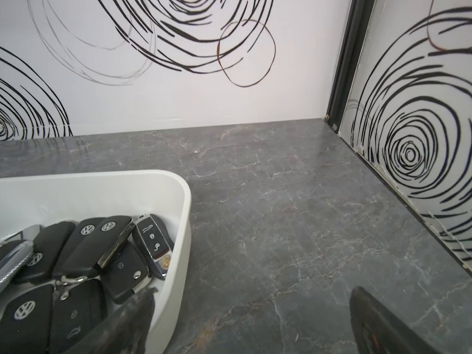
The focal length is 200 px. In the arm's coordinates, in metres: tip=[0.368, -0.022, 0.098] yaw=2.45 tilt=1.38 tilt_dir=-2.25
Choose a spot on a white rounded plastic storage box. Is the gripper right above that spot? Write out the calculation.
White rounded plastic storage box: at (14, 202)
Going straight down, the gripper lands at: (257, 353)
Error right in the image ≈ -0.262 m
Error up in the image ≈ 0.109 m
Image right, in the arm's axes = (cos(yaw), sin(yaw)) = (cos(2.45), sin(2.45)) = (-0.770, 0.638)
Image up, in the arm's axes = (-sin(yaw), cos(yaw)) = (-0.638, -0.770)
Move = error right × image right + error up × image up = -0.262 × (-0.770, 0.638) + 0.109 × (-0.638, -0.770) = (0.132, -0.251) m
Target = tip + move = (0.368, -0.022) + (0.132, -0.251) = (0.500, -0.273) m
Length of the move = √(0.132² + (-0.251)²) = 0.284 m
Lined up (within 0.02 m)? 0.284 ≥ 0.02, so no
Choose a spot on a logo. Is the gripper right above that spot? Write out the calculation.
Logo: at (26, 308)
Going straight down, the gripper lands at: (257, 353)
Error right in the image ≈ -0.186 m
Error up in the image ≈ 0.021 m
Image right, in the arm's axes = (cos(yaw), sin(yaw)) = (cos(2.45), sin(2.45)) = (-0.770, 0.638)
Image up, in the arm's axes = (-sin(yaw), cos(yaw)) = (-0.638, -0.770)
Move = error right × image right + error up × image up = -0.186 × (-0.770, 0.638) + 0.021 × (-0.638, -0.770) = (0.130, -0.135) m
Target = tip + move = (0.368, -0.022) + (0.130, -0.135) = (0.498, -0.157) m
Length of the move = √(0.130² + (-0.135)²) = 0.187 m
Lined up (within 0.02 m)? 0.187 ≥ 0.02, so no
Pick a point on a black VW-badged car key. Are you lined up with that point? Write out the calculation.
Black VW-badged car key: at (52, 237)
Going straight down, the gripper lands at: (257, 353)
Error right in the image ≈ -0.214 m
Error up in the image ≈ 0.084 m
Image right, in the arm's axes = (cos(yaw), sin(yaw)) = (cos(2.45), sin(2.45)) = (-0.770, 0.638)
Image up, in the arm's axes = (-sin(yaw), cos(yaw)) = (-0.638, -0.770)
Move = error right × image right + error up × image up = -0.214 × (-0.770, 0.638) + 0.084 × (-0.638, -0.770) = (0.111, -0.201) m
Target = tip + move = (0.368, -0.022) + (0.111, -0.201) = (0.479, -0.223) m
Length of the move = √(0.111² + (-0.201)²) = 0.230 m
Lined up (within 0.02 m)? 0.230 ≥ 0.02, so no
